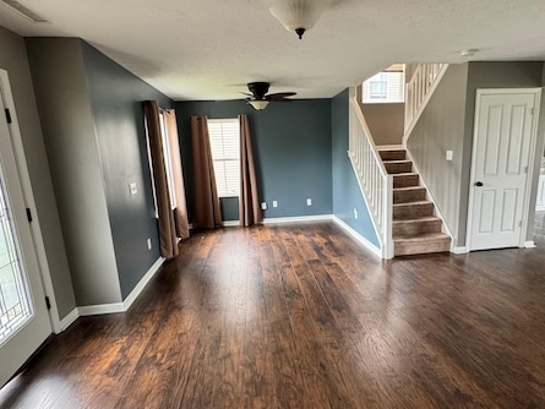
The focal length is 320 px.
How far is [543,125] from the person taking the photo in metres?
3.86

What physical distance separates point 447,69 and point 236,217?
14.2 feet

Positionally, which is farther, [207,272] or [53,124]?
[207,272]

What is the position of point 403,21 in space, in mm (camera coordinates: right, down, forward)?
(965, -1330, 2319)

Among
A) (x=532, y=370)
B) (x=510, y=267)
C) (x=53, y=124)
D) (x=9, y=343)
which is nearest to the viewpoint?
(x=532, y=370)

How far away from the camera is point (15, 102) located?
252cm

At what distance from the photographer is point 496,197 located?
3.99 metres

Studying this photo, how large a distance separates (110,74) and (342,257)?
3315mm

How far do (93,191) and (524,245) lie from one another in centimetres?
518

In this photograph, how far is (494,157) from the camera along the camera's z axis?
3886mm

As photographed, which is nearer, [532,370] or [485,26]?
[532,370]

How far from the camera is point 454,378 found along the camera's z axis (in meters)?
1.90

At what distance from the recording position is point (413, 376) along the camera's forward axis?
1953mm

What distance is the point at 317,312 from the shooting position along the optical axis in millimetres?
2831

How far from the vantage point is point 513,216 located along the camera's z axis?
160 inches

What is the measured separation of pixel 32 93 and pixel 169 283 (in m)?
2.20

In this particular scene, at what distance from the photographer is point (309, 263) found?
4.10 metres

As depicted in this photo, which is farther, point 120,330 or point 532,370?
point 120,330

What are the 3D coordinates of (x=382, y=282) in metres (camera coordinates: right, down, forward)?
(1.20, 0.85, 3.38)

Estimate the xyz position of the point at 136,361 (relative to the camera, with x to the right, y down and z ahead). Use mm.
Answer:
(-954, 1124, 2334)

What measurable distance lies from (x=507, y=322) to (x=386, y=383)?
1.33 meters

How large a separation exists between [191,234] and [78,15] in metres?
4.19

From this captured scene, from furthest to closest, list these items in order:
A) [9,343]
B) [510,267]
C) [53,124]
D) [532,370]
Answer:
[510,267], [53,124], [9,343], [532,370]
